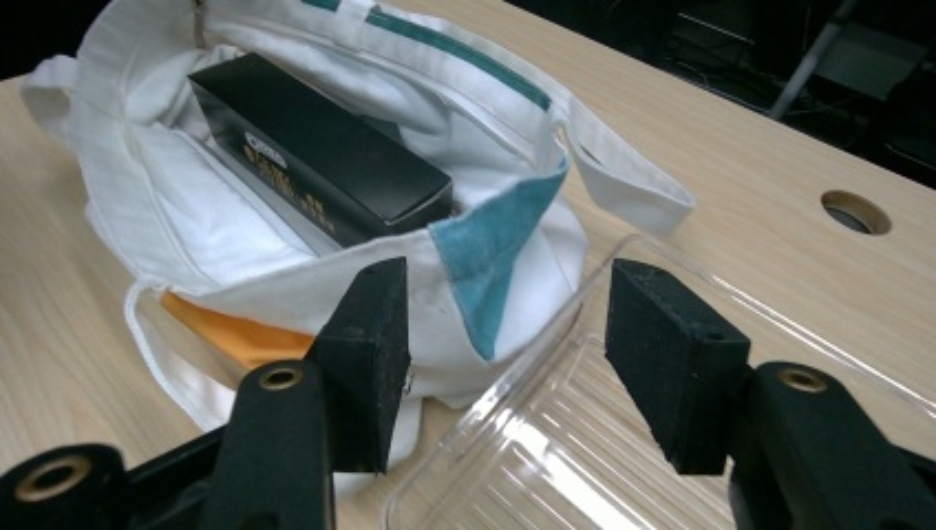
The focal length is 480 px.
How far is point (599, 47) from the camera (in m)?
0.506
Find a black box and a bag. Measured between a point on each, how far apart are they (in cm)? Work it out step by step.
Black box: pixel (358, 184), depth ≈ 24.7 cm
Bag: pixel (482, 113), depth ≈ 26.6 cm
Offset across the image ≈ 7.7 cm
Depth offset = 26.6 − 24.7 = 1.9 cm
Straight-line distance = √(offset across the image² + depth offset²) = √(7.7² + 1.9²) = 7.9 cm
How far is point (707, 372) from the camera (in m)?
0.071
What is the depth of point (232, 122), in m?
0.291
